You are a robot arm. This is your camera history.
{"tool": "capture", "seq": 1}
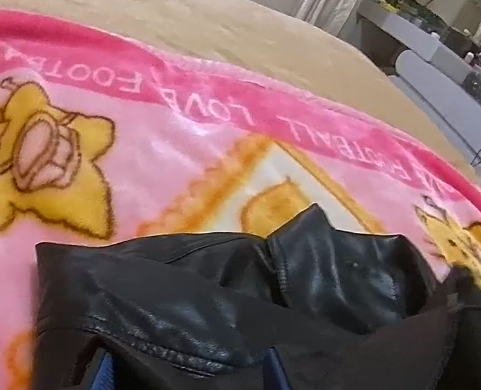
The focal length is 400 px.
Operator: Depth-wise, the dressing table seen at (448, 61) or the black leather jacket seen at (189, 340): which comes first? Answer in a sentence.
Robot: Between the dressing table seen at (448, 61) and the black leather jacket seen at (189, 340), the one that comes first in depth is the black leather jacket.
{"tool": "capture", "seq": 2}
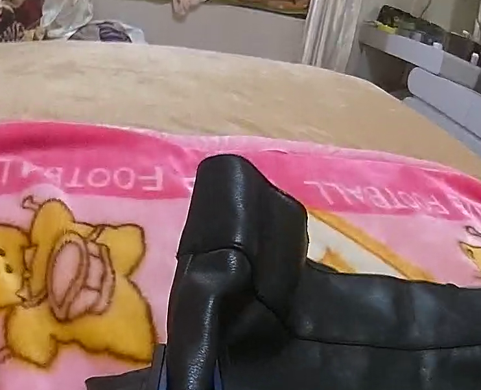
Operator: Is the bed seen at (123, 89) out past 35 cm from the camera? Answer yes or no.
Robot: Yes.
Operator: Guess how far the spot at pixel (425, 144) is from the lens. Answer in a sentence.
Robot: The camera's distance to the spot at pixel (425, 144) comes out to 91.1 cm.
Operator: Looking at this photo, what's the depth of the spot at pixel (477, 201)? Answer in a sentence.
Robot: The camera is separated from the spot at pixel (477, 201) by 60.9 cm.
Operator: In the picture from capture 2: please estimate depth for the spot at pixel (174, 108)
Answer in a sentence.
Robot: The camera's distance to the spot at pixel (174, 108) comes out to 74.2 cm.
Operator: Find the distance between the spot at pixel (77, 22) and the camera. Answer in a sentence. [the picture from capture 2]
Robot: The camera is separated from the spot at pixel (77, 22) by 211.5 cm.
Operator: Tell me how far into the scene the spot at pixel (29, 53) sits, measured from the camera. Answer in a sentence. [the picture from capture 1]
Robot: The spot at pixel (29, 53) sits 41.3 cm from the camera.
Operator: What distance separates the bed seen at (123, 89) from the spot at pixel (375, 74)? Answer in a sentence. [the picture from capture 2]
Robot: The distance separating the bed seen at (123, 89) and the spot at pixel (375, 74) is roughly 238.5 cm.
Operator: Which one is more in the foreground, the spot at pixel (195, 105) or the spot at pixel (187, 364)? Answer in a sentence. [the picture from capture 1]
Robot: Of the spot at pixel (195, 105) and the spot at pixel (187, 364), nearest the camera position is the spot at pixel (187, 364).
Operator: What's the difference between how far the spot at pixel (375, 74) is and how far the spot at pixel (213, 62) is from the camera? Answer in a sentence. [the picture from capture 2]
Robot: The spot at pixel (375, 74) is more remote from the camera than the spot at pixel (213, 62) by 151.4 cm.
